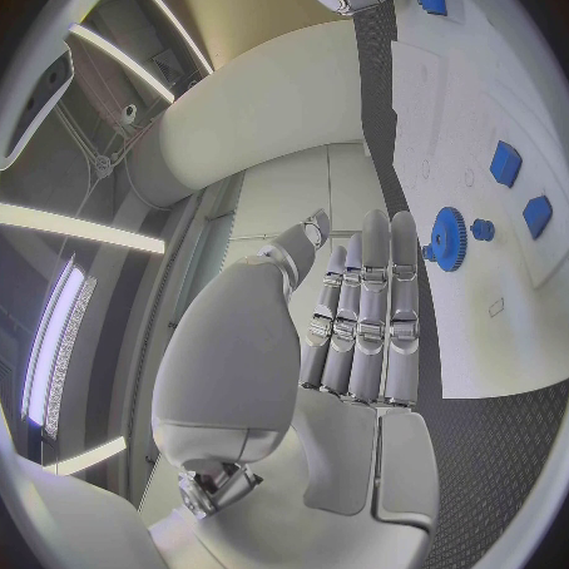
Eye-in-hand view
What's the depth to pixel [142, 323] (metres)?
Answer: Somewhere near 1.48 m.
Is pixel [168, 217] nearer the camera than pixel [156, 282] is?
Answer: no
Tell me how far it is between pixel [161, 305] and pixel [142, 323]. In metres, please.
Answer: About 0.28 m.
Which is farther out, pixel [384, 143] or pixel [176, 252]?
Answer: I think pixel [176, 252].
What distance is pixel [148, 336] from the camera at (metres)?
Answer: Looks like 1.57 m.
How far is it from pixel [168, 217] over to pixel [148, 336] (metres)?
Answer: Roughly 1.20 m in a straight line.
the depth at pixel [161, 305] (metres)?
Answer: It's about 1.60 m away.
